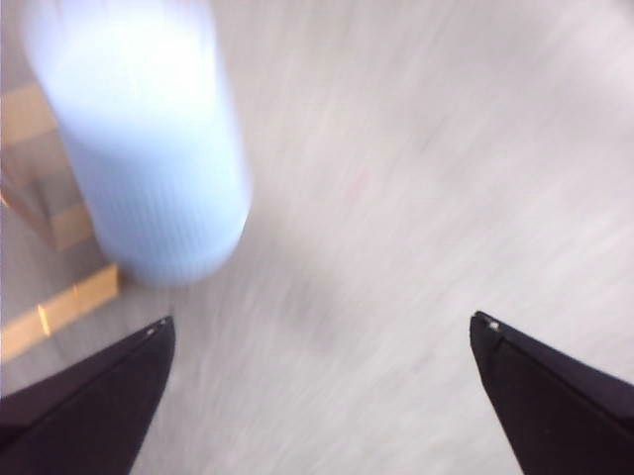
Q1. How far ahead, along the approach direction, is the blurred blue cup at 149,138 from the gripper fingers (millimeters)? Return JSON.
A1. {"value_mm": 36}

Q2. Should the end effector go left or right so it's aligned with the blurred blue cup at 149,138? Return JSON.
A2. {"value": "left"}

